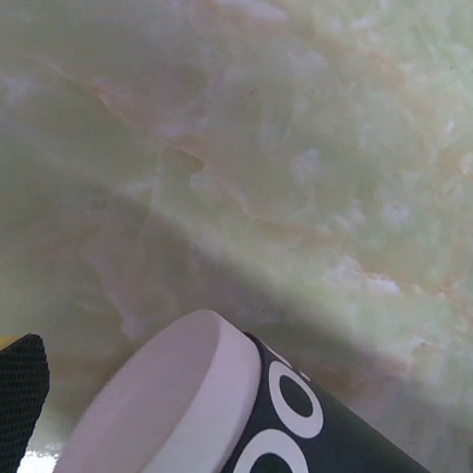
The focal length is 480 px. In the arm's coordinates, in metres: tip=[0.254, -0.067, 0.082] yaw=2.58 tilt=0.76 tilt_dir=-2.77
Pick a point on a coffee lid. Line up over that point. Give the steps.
Coffee lid: at (198, 383)
Spot straight below the gripper: (167, 286)
Offset right in the image ≈ -0.010 m, ignoring height (the point only appears right of the landing spot because of the viewpoint)
Offset up in the image ≈ -0.013 m
Image right, in the arm's axes = (cos(yaw), sin(yaw)) = (cos(2.58), sin(2.58)) = (-0.846, 0.533)
Image up, in the arm's axes = (-sin(yaw), cos(yaw)) = (-0.533, -0.846)
Move = offset right × image right + offset up × image up = -0.010 × (-0.846, 0.533) + (-0.013) × (-0.533, -0.846) = (0.015, 0.006) m
New position = tip + move = (0.254, -0.067) + (0.015, 0.006) = (0.269, -0.061) m
Length of the move = √(0.015² + 0.006²) = 0.016 m
Lined up before moving (within 0.02 m)? 0.016 < 0.02, so yes
